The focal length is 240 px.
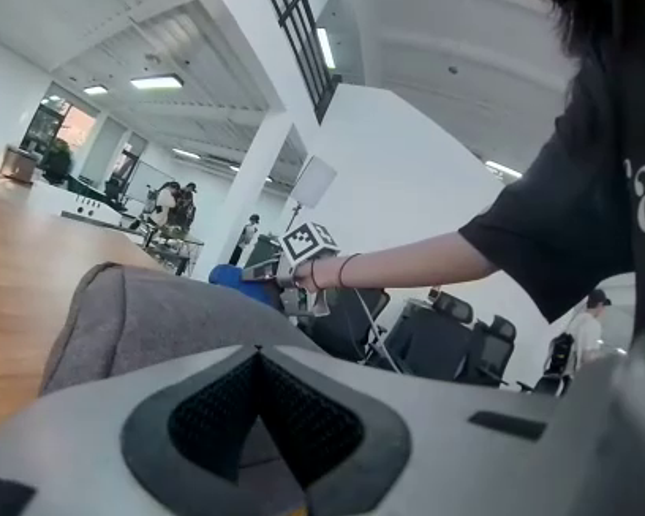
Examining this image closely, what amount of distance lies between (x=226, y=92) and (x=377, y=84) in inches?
168.76

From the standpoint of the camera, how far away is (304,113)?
2.706 meters

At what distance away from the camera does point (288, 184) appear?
5.190 metres

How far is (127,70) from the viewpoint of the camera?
7.583 feet

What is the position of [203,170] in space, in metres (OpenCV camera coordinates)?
(-2.931, -2.208, 5.187)

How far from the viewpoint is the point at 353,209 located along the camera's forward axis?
3.001m

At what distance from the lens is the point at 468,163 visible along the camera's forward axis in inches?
114.29

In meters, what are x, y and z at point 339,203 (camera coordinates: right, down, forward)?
(0.224, -0.685, 3.029)

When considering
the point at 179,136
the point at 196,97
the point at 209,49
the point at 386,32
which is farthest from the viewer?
the point at 179,136

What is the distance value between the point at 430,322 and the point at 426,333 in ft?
0.308

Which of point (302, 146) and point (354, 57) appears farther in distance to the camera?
point (354, 57)

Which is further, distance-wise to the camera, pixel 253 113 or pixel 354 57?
pixel 354 57

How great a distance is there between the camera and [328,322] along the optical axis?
196.1 centimetres

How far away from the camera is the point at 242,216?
92.77 inches

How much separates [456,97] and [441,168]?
147.26 inches

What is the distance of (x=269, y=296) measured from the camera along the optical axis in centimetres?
48.5

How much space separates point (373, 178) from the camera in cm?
302.4

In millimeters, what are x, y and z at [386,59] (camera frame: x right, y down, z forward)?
(1771, -4499, 4600)

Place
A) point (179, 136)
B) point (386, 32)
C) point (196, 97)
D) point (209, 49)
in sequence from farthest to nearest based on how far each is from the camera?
point (179, 136) → point (386, 32) → point (196, 97) → point (209, 49)

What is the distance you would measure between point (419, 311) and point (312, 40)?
344.0cm

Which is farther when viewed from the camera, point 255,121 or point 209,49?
point 255,121

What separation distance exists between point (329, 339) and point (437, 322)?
865 mm

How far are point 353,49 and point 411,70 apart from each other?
1555mm
